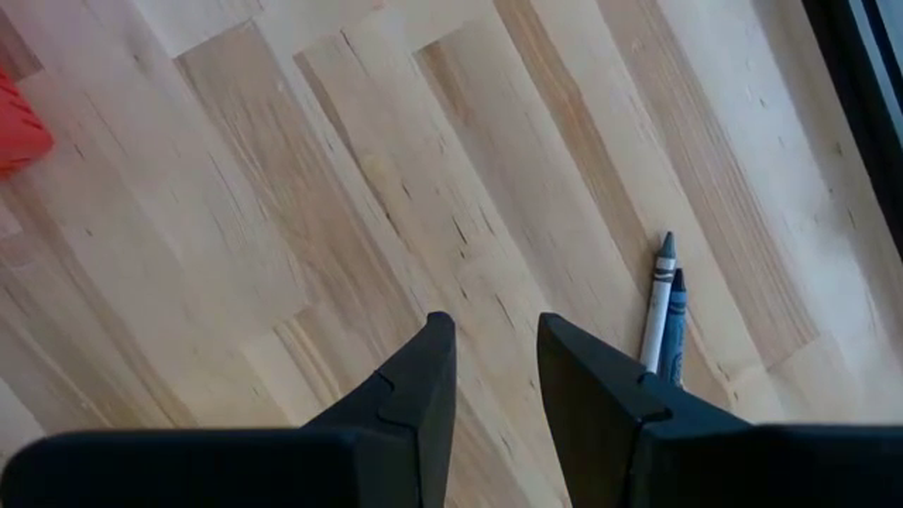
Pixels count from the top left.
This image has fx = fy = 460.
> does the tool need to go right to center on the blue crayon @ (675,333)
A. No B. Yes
B
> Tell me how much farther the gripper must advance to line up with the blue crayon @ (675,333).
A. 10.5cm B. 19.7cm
A
